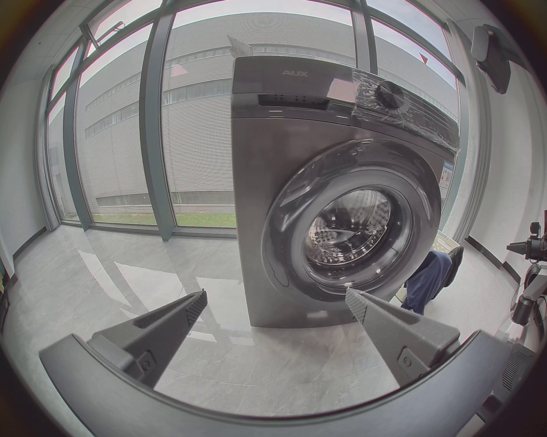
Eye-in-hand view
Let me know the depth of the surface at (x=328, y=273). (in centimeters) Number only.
42.7

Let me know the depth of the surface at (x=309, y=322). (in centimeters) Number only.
50.3

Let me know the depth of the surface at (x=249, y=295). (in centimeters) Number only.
42.5

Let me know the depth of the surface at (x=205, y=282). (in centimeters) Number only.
74.2

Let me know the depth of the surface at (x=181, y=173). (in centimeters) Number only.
98.7

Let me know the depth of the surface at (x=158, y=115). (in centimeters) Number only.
76.5

